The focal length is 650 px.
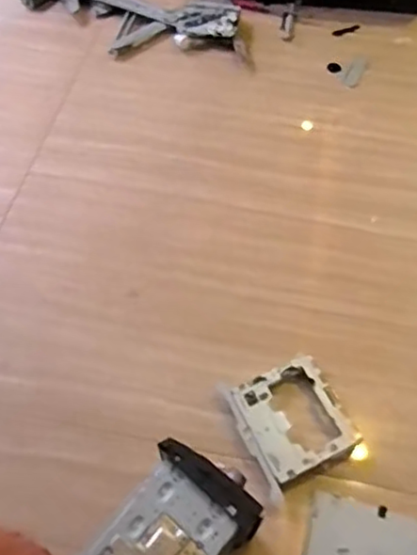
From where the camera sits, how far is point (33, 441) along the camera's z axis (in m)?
0.892

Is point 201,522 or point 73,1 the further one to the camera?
point 73,1

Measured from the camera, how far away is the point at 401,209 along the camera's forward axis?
1.131 m

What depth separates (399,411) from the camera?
92.6 centimetres

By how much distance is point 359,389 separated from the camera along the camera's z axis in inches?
36.98

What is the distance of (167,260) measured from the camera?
1053mm

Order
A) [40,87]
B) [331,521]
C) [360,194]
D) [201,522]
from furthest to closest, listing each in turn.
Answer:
[40,87] > [360,194] > [331,521] > [201,522]

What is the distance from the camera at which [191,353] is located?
966mm

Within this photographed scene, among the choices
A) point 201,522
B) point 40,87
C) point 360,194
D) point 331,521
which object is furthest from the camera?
point 40,87

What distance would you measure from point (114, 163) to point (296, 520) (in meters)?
0.676

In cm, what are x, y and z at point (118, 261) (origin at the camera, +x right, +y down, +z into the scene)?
(-14.5, -2.6, 104.8)

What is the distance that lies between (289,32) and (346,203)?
0.492m

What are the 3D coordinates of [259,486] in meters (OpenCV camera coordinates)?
(0.065, 0.265, 0.856)

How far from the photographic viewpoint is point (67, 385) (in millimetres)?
935

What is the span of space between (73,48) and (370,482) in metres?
1.032

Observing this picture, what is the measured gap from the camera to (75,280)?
102.5cm

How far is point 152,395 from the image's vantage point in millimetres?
927

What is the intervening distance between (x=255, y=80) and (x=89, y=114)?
351 mm

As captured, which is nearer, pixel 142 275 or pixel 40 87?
pixel 142 275

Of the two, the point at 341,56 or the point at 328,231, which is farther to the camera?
the point at 341,56

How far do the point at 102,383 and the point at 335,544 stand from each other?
14.59 inches

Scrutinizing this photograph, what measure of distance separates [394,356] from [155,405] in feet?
1.172

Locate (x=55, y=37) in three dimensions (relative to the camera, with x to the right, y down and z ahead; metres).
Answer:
(-0.336, -0.525, 1.375)
